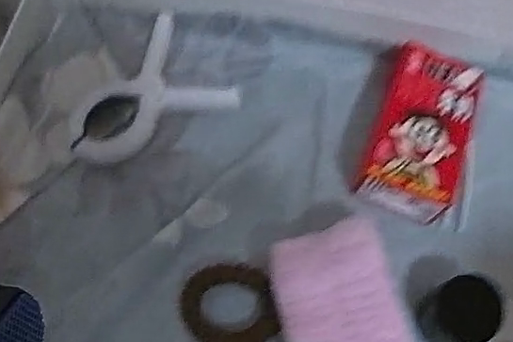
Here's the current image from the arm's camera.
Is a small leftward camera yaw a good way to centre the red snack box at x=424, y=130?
no
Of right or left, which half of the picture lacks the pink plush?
left
